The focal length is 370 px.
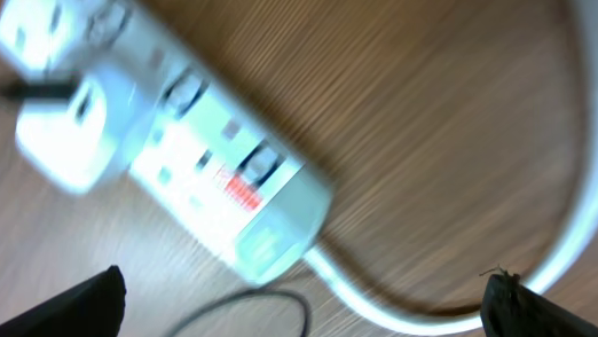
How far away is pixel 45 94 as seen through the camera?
0.149 meters

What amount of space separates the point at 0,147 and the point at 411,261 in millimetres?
273

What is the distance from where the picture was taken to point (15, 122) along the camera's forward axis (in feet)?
0.790

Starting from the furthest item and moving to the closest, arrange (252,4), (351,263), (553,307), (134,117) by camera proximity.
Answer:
(351,263) > (252,4) > (134,117) > (553,307)

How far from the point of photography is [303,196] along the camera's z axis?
0.636 feet

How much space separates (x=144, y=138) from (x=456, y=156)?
161 millimetres

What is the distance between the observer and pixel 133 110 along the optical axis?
170 millimetres

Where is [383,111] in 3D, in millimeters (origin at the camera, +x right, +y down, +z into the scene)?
(44, -30, 193)

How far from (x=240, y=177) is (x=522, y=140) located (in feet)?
0.472

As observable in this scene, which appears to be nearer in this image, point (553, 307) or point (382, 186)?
point (553, 307)

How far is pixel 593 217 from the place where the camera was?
0.602 feet

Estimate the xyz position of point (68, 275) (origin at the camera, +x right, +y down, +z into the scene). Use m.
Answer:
(-0.160, 0.074, 0.261)

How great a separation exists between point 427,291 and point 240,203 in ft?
0.385

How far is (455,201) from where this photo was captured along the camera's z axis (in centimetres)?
19.7

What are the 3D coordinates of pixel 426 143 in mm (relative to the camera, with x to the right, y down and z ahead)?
(67, -13, 192)

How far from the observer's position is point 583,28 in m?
0.166

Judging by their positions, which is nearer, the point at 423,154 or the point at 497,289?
the point at 497,289

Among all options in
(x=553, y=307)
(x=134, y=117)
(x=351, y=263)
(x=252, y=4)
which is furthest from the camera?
(x=351, y=263)

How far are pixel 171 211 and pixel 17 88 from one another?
0.368ft

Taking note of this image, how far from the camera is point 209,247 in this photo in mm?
233

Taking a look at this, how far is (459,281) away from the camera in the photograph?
0.207m

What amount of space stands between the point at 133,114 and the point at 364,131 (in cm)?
11.5
